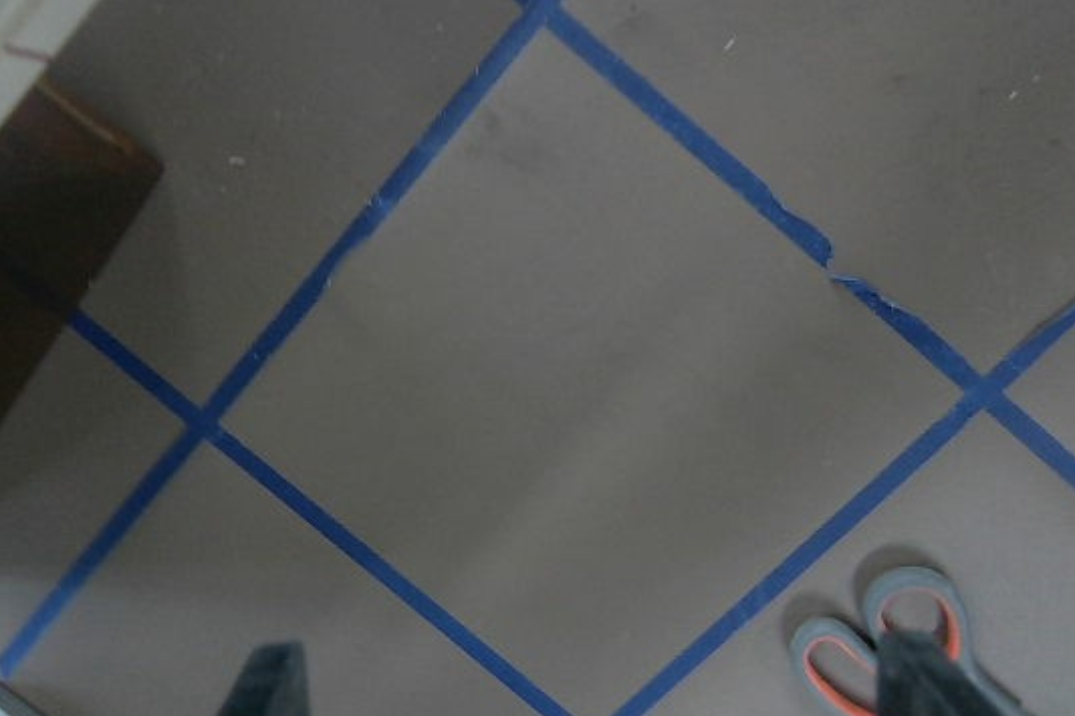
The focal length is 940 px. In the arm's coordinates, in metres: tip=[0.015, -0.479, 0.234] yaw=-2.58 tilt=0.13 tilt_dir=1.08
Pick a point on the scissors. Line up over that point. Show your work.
Scissors: at (908, 581)
Spot straight below the gripper: (615, 361)
Offset right in the image ≈ 0.123 m
Offset up in the image ≈ -0.095 m
Image right, in the arm's axes = (cos(yaw), sin(yaw)) = (cos(-2.58), sin(-2.58)) = (-0.846, -0.533)
Image up, in the arm's axes = (-sin(yaw), cos(yaw)) = (0.533, -0.846)
Move = offset right × image right + offset up × image up = 0.123 × (-0.846, -0.533) + (-0.095) × (0.533, -0.846) = (-0.155, 0.015) m
New position = tip + move = (0.015, -0.479) + (-0.155, 0.015) = (-0.140, -0.464) m
Distance to move = √((-0.155)² + 0.015²) = 0.156 m
Lined up before moving (within 0.02 m)? 0.156 ≥ 0.02, so no
